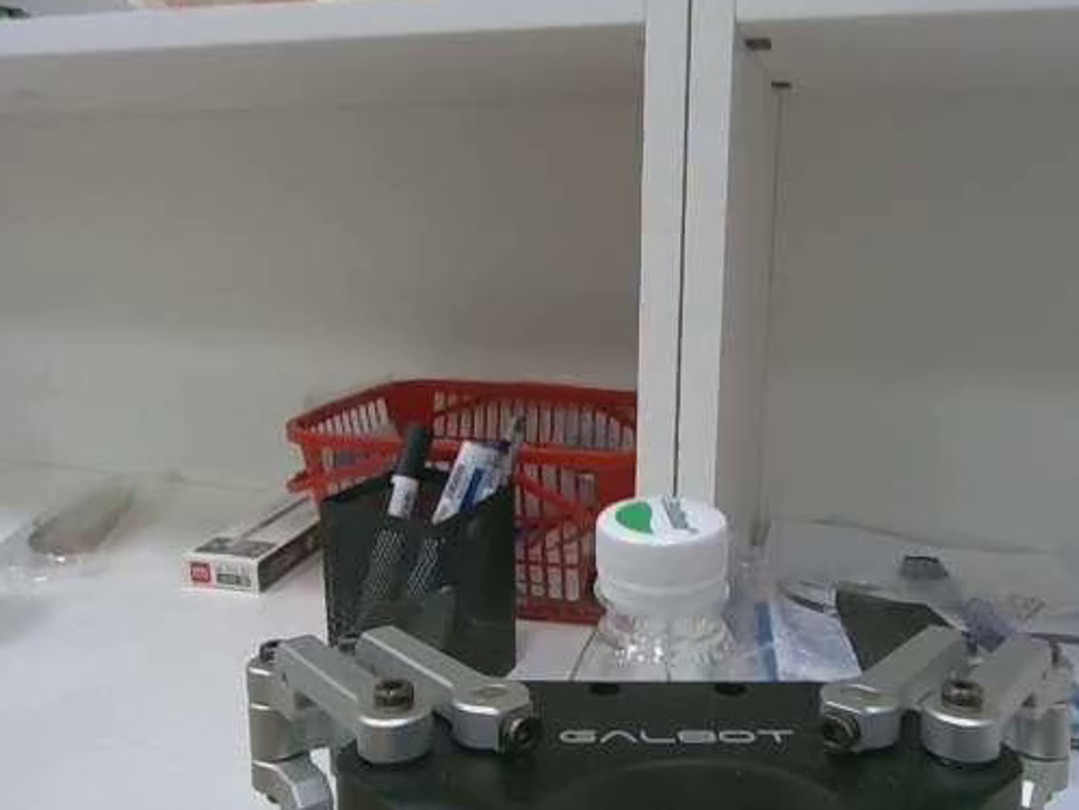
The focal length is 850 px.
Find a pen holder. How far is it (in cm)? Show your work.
Position in the image: (449, 559)
Edges: (326, 572), (514, 572)
Span in the image = 514 - 326 = 188 px
True span ≈ 9.6 cm
Depth = focal length * true span / span in the image = 850 * 9.6 / 188 = 43.4 cm
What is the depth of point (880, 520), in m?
0.621
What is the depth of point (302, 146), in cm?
67.8
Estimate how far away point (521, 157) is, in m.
0.632
